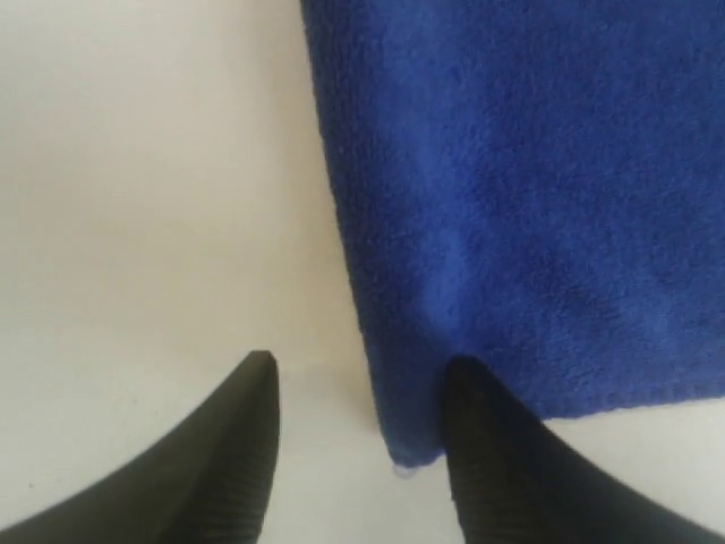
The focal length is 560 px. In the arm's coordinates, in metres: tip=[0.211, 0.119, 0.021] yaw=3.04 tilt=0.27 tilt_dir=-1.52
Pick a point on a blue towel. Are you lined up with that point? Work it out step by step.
Blue towel: at (525, 150)
Where the gripper would land: (360, 373)
Error right in the image ≈ 0.036 m
Error up in the image ≈ 0.054 m
Image right, in the arm's axes = (cos(yaw), sin(yaw)) = (cos(3.04), sin(3.04)) = (-0.995, 0.101)
Image up, in the arm's axes = (-sin(yaw), cos(yaw)) = (-0.101, -0.995)
Move = error right * image right + error up * image up = 0.036 * (-0.995, 0.101) + 0.054 * (-0.101, -0.995) = (-0.041, -0.050) m
Target = tip + move = (0.211, 0.119) + (-0.041, -0.050) = (0.170, 0.069) m
Length of the move = sqrt((-0.041)^2 + (-0.050)^2) = 0.065 m
Lined up (within 0.02 m)? 0.065 >= 0.02, so no
